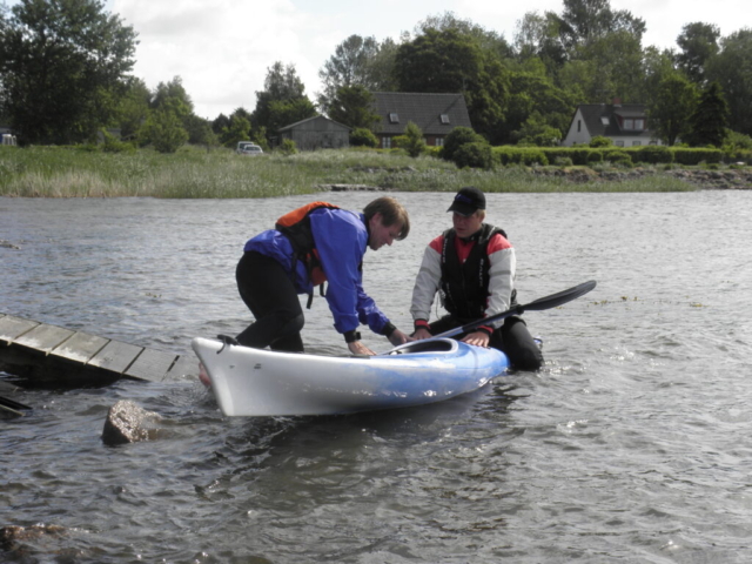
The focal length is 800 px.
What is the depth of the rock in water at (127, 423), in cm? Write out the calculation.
Endpoints: (104, 421), (160, 420)
Actual size ≈ 32.6 cm
Apparent size = √((160 − 104)² + (421 − 420)²) = 56 px
Distance = focal length × actual size / apparent size = 800 × 32.6 / 56 = 465.7 cm
